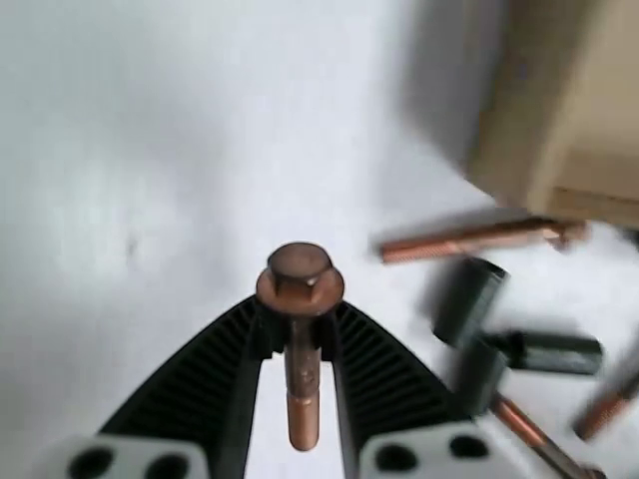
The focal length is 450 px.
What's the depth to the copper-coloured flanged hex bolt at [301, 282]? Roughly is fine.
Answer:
4 inches.
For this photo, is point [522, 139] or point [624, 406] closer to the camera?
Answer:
Point [522, 139].
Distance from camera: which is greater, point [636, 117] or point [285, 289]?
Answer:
Point [636, 117].
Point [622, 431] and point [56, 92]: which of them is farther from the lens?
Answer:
Point [622, 431].
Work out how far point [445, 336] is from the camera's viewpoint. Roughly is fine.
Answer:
7 inches.
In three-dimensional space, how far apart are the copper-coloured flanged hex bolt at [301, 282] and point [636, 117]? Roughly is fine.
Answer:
5 inches.
